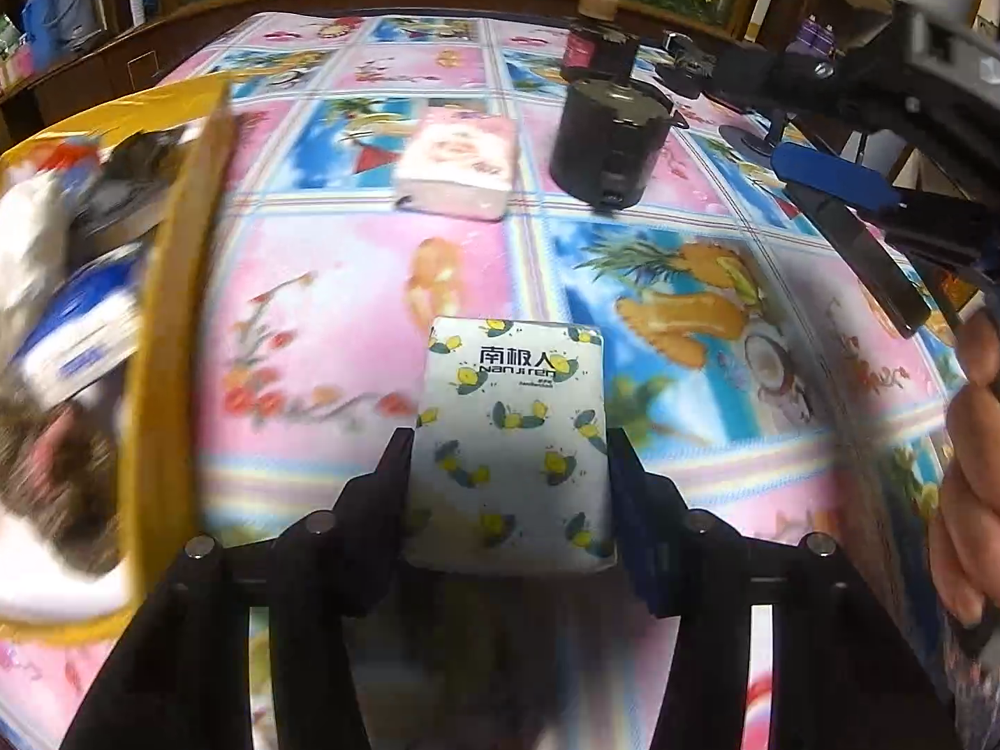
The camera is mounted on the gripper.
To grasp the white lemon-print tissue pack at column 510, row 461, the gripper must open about 5.1 cm.
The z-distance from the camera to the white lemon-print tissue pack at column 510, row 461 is 10.6 cm.
